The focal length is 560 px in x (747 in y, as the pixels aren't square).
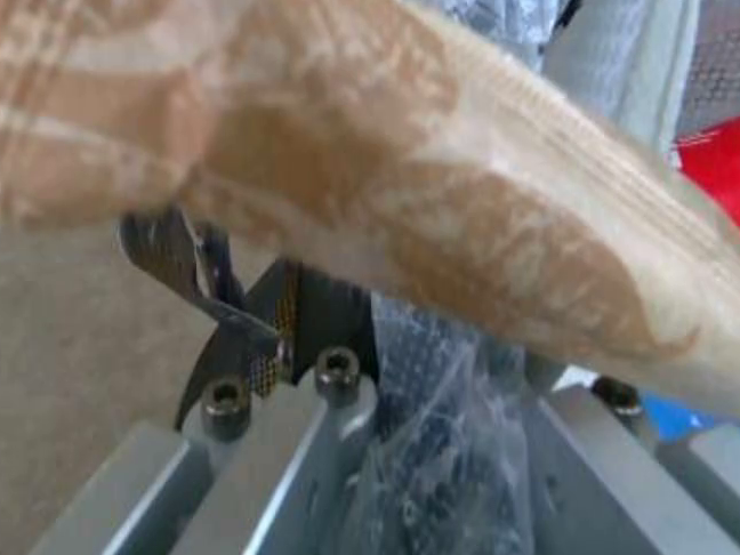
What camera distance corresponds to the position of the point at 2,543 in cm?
35.4

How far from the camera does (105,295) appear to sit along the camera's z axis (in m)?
0.438

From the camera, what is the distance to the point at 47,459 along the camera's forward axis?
1.250 ft

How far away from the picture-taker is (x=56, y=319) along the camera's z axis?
41.9 centimetres

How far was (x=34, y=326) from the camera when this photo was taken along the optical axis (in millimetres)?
412

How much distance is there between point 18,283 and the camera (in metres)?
0.419

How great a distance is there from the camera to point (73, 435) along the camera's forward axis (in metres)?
0.392

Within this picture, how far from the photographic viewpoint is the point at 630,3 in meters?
0.109
